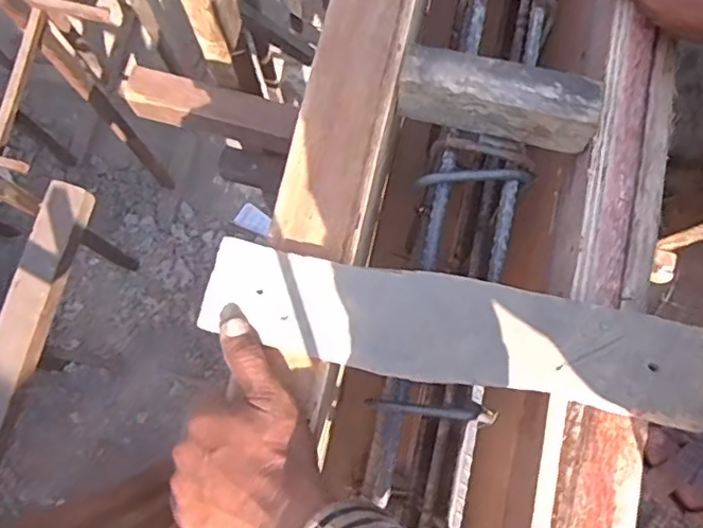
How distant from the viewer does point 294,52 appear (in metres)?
2.828

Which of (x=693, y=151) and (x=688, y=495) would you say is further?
(x=693, y=151)

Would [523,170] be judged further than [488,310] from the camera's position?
Yes

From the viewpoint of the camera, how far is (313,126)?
0.466 meters

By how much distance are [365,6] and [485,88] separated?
12.0 cm

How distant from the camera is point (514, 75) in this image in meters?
0.452

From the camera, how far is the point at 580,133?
0.457 m

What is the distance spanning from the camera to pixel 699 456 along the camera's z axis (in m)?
0.578

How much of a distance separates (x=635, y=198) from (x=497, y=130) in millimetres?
116

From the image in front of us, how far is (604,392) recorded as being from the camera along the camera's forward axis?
0.411 metres

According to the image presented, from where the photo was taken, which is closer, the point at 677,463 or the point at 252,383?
the point at 252,383

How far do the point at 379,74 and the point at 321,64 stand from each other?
45mm

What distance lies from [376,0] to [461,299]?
248 mm

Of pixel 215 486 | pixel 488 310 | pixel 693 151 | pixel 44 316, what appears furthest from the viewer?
pixel 44 316

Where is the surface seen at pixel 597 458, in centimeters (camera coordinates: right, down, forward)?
(16.5, 13.1, 41.3)

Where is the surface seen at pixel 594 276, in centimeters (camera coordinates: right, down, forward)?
(17.1, 0.9, 43.3)

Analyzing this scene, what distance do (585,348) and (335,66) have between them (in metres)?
0.275

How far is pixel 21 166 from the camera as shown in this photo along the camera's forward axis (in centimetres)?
203.5

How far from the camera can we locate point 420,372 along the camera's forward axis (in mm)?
417

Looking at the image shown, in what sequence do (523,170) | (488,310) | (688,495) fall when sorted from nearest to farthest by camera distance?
(488,310) → (523,170) → (688,495)

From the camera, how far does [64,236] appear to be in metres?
1.781

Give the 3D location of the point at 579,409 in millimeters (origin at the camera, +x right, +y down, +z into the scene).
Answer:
(157, 100, 423)
